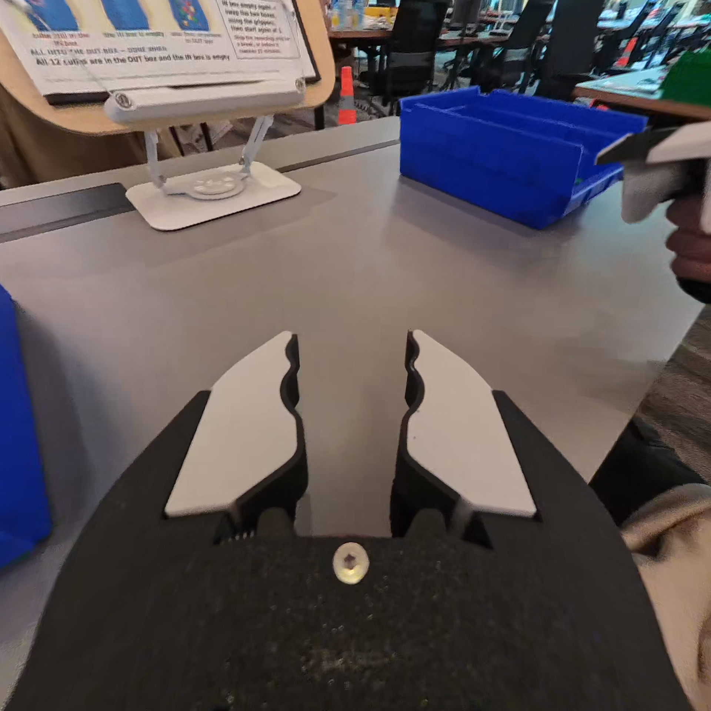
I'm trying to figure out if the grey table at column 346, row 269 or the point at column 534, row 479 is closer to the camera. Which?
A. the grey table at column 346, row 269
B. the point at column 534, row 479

B

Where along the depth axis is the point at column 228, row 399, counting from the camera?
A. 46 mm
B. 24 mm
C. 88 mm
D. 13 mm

C

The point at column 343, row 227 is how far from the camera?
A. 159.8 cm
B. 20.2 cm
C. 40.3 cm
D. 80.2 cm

C

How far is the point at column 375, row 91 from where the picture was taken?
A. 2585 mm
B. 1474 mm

A

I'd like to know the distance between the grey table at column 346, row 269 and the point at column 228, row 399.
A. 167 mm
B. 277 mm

B

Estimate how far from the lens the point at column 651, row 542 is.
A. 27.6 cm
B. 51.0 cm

A

